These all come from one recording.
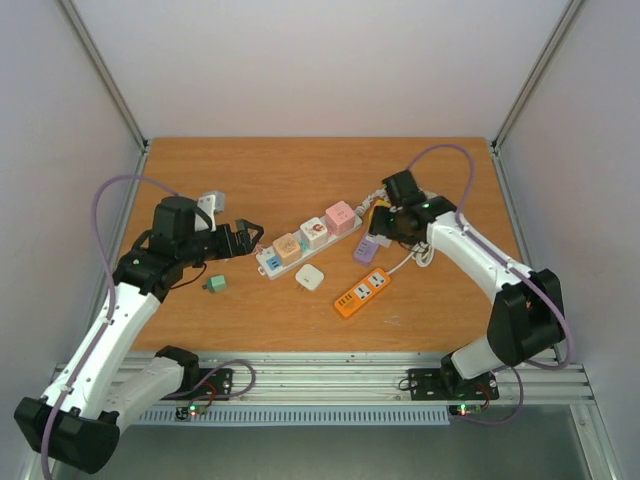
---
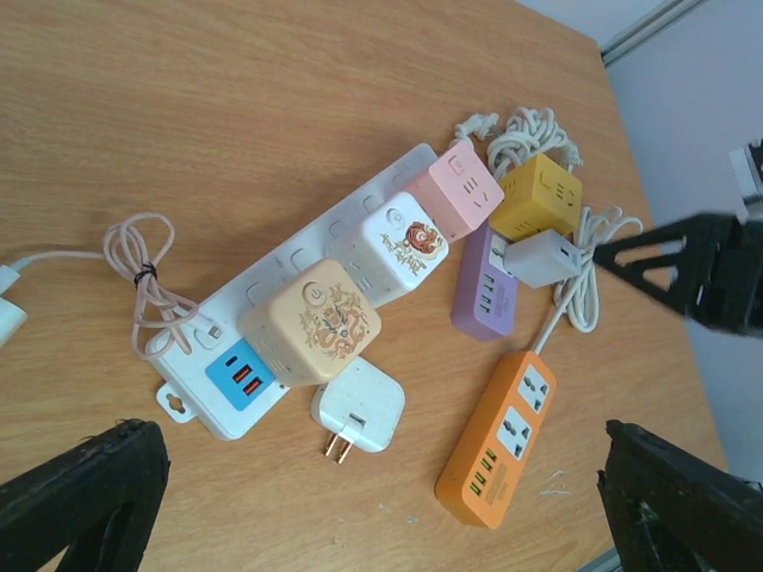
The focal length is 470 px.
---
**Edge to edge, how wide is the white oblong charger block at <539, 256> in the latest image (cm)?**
It measures about 6.7 centimeters.

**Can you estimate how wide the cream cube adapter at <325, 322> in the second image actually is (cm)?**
About 7.1 centimeters across.

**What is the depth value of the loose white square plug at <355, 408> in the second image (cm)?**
Around 33.8 centimeters.

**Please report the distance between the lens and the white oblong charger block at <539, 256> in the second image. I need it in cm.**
Roughly 41.9 centimeters from the viewpoint.

